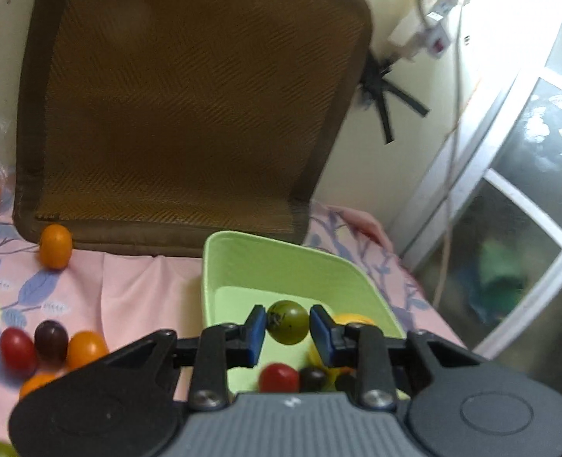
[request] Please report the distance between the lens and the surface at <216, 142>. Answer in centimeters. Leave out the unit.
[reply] 29.7
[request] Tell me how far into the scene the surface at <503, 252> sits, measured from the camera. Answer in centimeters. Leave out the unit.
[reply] 42.2
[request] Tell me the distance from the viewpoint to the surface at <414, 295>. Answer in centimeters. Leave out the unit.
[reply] 41.5
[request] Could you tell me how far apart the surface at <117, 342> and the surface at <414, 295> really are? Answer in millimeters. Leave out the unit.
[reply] 412
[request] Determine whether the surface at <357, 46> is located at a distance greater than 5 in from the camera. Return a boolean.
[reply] true
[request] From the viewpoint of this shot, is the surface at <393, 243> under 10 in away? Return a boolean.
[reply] false
